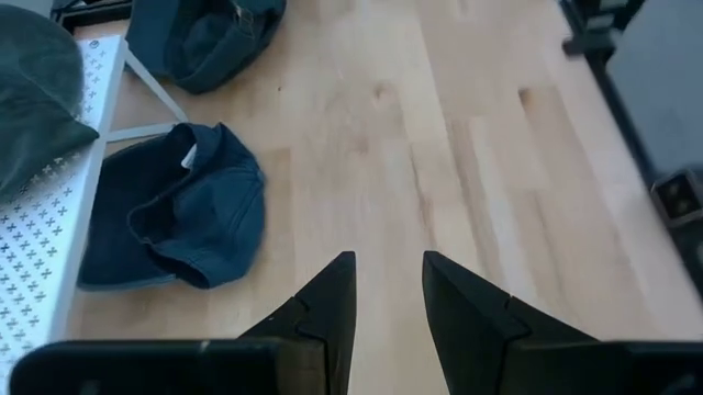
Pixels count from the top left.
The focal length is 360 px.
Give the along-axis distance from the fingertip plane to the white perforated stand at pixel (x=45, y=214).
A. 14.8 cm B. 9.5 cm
A
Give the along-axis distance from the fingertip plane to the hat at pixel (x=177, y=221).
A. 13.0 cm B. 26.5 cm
B
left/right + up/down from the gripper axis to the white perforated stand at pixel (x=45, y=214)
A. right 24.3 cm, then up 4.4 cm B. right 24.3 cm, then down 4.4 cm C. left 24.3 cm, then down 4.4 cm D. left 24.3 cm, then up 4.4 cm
C
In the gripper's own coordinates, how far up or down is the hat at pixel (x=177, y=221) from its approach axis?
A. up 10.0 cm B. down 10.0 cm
B
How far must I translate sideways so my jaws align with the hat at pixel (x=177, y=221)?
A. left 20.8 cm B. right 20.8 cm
A
